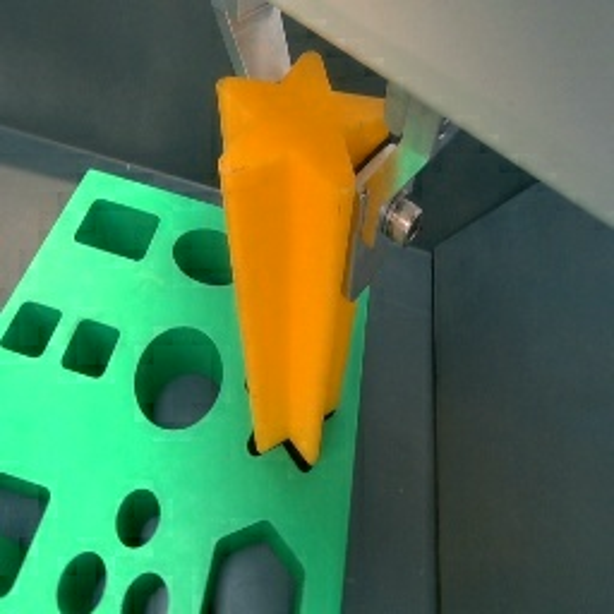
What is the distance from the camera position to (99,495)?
0.196 meters

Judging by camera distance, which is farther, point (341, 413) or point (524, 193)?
point (524, 193)

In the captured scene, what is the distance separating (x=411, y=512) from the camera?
0.856 ft

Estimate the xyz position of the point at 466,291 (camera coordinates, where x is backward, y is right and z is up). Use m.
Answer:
(-0.317, 0.141, 0.010)

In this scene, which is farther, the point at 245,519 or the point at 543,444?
the point at 543,444

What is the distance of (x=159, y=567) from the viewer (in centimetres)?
18.6

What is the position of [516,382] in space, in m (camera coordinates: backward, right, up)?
(-0.257, 0.150, -0.039)

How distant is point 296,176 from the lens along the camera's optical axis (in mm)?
103

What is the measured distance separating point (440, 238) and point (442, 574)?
0.717 feet

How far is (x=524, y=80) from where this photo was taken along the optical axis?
2.41 inches

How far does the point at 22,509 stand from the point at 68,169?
0.787 feet

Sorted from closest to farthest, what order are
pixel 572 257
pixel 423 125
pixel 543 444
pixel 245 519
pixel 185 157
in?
1. pixel 423 125
2. pixel 245 519
3. pixel 543 444
4. pixel 572 257
5. pixel 185 157

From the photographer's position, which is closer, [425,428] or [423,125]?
[423,125]

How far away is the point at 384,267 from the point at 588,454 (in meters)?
0.188

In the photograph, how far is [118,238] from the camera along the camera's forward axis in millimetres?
304

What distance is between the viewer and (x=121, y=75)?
324 millimetres

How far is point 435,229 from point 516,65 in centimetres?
30.9

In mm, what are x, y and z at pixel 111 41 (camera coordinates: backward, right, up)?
(-308, -157, 166)

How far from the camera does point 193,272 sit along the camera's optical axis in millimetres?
305

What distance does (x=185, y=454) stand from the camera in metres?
0.211

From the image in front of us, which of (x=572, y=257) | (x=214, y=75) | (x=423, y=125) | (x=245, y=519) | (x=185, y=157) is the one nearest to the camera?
(x=423, y=125)

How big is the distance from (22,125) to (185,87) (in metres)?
0.184

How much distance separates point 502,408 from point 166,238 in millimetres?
255
